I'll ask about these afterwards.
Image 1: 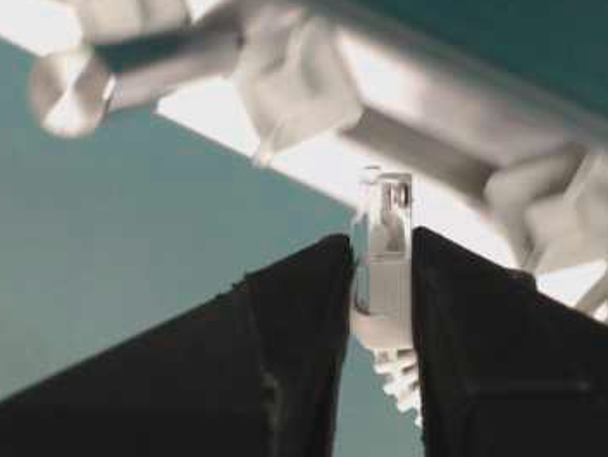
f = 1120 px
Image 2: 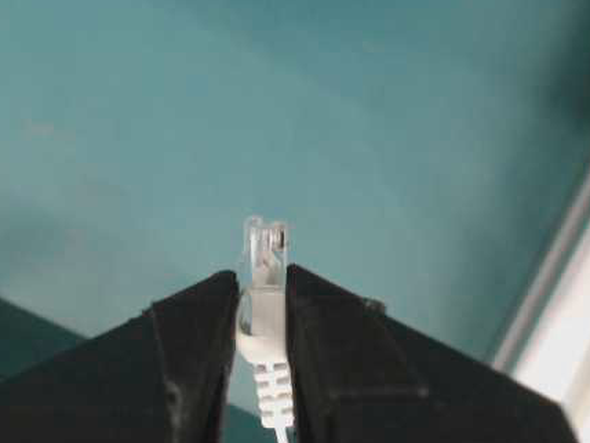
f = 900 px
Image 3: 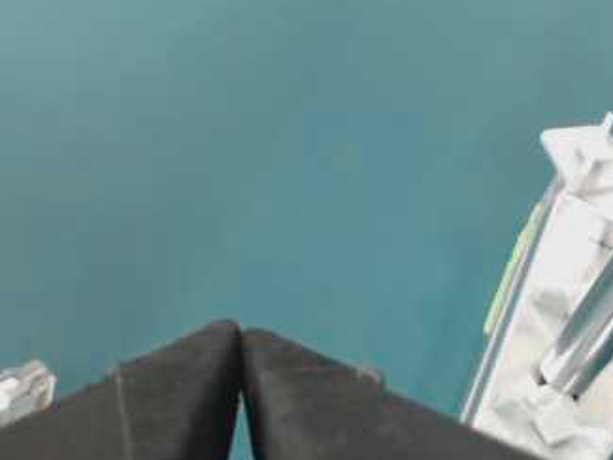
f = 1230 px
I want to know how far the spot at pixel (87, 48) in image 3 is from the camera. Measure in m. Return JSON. {"result_m": 0.348}
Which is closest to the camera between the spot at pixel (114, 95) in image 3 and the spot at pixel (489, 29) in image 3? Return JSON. {"result": "spot at pixel (114, 95) in image 3"}
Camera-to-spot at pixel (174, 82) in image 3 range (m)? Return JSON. {"result_m": 0.349}
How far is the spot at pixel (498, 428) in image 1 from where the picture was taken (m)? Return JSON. {"result_m": 0.084}
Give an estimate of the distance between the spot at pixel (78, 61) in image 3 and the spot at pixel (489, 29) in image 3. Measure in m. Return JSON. {"result_m": 0.141}
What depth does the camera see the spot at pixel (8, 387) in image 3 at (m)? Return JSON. {"result_m": 0.252}
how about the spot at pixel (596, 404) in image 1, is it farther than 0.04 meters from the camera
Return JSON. {"result": true}
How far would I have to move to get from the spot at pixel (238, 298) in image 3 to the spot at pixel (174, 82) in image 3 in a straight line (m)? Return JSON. {"result_m": 0.079}
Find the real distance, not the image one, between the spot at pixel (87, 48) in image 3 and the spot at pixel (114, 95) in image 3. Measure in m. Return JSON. {"result_m": 0.020}
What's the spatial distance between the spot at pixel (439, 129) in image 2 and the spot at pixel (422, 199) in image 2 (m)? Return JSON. {"result_m": 0.018}
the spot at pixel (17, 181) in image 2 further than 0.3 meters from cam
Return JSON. {"result": false}
